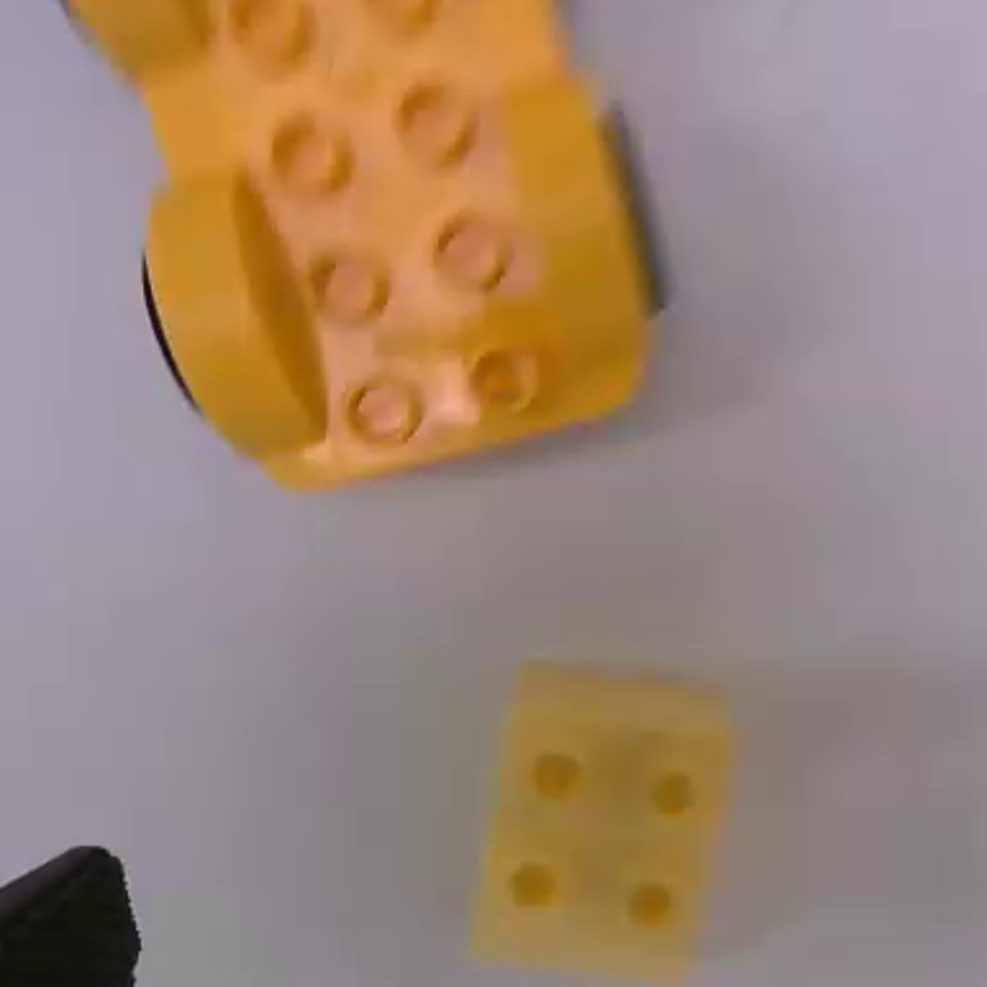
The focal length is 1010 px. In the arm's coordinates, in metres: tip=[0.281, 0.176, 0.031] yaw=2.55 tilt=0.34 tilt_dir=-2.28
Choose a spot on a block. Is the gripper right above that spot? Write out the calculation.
Block: pixel (598, 824)
Going straight down, the gripper lands at: (599, 739)
Gap right in the image ≈ 0.000 m
Gap up in the image ≈ -0.012 m
Image right, in the arm's axes = (cos(yaw), sin(yaw)) = (cos(2.55), sin(2.55)) = (-0.830, 0.558)
Image up, in the arm's axes = (-sin(yaw), cos(yaw)) = (-0.558, -0.830)
Move = gap right × image right + gap up × image up = 0.000 × (-0.830, 0.558) + (-0.012) × (-0.558, -0.830) = (0.007, 0.010) m
New position = tip + move = (0.281, 0.176) + (0.007, 0.010) = (0.288, 0.186) m
Length of the move = √(0.007² + 0.010²) = 0.012 m
Lined up (within 0.02 m)? 0.012 < 0.02, so yes
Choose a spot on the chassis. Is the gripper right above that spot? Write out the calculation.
Chassis: pixel (370, 239)
Going straight down, the gripper lands at: (599, 739)
Gap right in the image ≈ -0.029 m
Gap up in the image ≈ 0.068 m
Image right, in the arm's axes = (cos(yaw), sin(yaw)) = (cos(2.55), sin(2.55)) = (-0.830, 0.558)
Image up, in the arm's axes = (-sin(yaw), cos(yaw)) = (-0.558, -0.830)
Move = gap right × image right + gap up × image up = -0.029 × (-0.830, 0.558) + 0.068 × (-0.558, -0.830) = (-0.014, -0.073) m
New position = tip + move = (0.281, 0.176) + (-0.014, -0.073) = (0.267, 0.103) m
Length of the move = √((-0.014)² + (-0.073)²) = 0.074 m
Lined up (within 0.02 m)? 0.074 ≥ 0.02, so no
